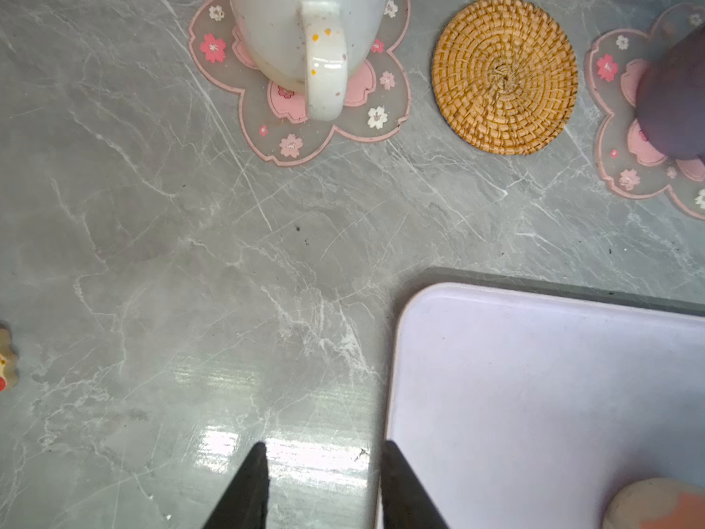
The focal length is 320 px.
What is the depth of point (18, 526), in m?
0.195
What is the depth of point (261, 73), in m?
0.216
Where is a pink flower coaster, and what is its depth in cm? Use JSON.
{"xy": [287, 138], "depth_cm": 21.6}
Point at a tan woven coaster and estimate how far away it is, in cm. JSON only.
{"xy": [504, 81], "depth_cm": 22.7}
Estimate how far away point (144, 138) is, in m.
0.209
